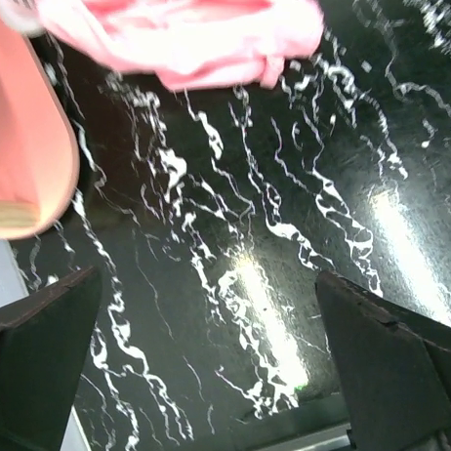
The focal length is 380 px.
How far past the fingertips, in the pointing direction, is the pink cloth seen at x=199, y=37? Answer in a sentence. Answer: For the fingertips to be even with the pink cloth seen at x=199, y=37, the arm must advance 27 centimeters.
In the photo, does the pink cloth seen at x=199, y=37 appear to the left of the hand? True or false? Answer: True
